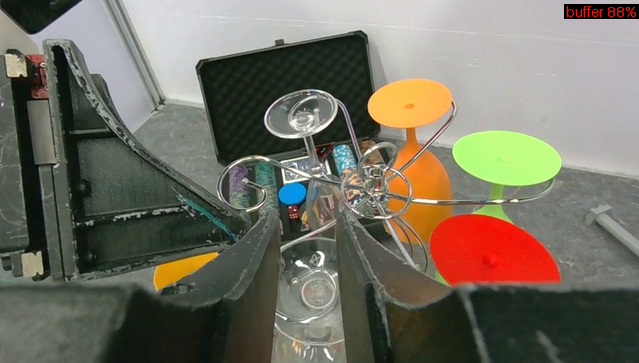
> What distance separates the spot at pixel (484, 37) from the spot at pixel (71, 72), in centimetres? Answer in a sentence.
The real-world distance between the spot at pixel (484, 37) and the spot at pixel (71, 72) is approximately 66.7 centimeters.
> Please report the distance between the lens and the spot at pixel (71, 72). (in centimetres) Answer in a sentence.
The spot at pixel (71, 72) has a depth from the camera of 15.8 centimeters.
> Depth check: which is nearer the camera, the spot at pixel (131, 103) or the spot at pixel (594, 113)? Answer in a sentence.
From the camera's viewpoint, the closer of the spot at pixel (131, 103) and the spot at pixel (594, 113) is the spot at pixel (594, 113).
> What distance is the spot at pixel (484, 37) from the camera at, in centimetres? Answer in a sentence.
Relative to the camera, the spot at pixel (484, 37) sits at a depth of 65.5 centimeters.
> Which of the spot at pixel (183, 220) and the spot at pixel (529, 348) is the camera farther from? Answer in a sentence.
Out of the spot at pixel (183, 220) and the spot at pixel (529, 348), the one further from the camera is the spot at pixel (183, 220).
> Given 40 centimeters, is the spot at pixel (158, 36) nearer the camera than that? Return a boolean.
False
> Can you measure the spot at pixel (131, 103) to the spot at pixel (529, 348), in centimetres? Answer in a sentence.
The estimated distance from the spot at pixel (529, 348) to the spot at pixel (131, 103) is 114.7 centimeters.
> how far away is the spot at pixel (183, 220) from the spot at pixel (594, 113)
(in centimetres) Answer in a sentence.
The distance of the spot at pixel (594, 113) from the spot at pixel (183, 220) is about 75.2 centimeters.
